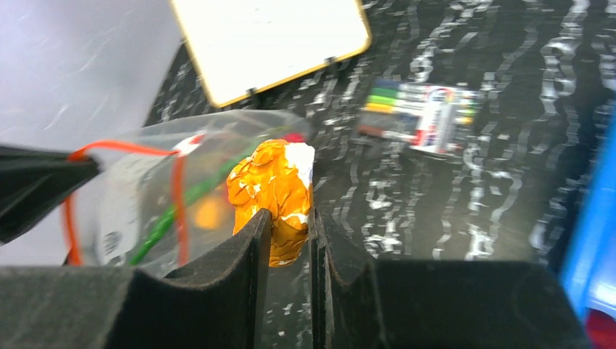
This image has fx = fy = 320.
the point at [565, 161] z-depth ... 34.5 cm
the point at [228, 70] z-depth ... 54.5 cm
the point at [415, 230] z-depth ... 39.7 cm
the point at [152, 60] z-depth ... 71.9 cm
